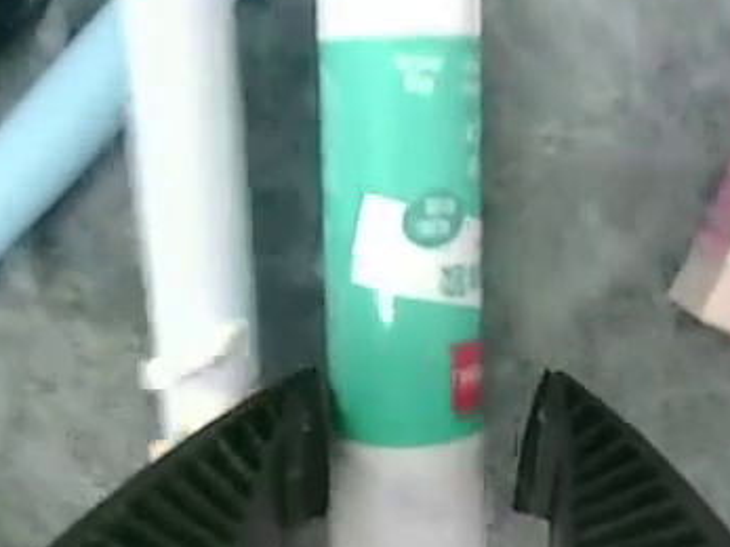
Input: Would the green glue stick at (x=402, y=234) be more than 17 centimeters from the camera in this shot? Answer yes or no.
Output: No.
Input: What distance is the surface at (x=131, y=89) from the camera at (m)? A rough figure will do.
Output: About 0.11 meters.
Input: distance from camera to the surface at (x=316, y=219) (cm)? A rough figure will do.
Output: About 13 centimeters.
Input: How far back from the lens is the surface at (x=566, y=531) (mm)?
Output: About 99 millimeters.
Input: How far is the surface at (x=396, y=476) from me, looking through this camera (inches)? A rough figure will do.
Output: About 5 inches.
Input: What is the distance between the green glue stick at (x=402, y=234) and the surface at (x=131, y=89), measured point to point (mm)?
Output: About 37 millimeters.
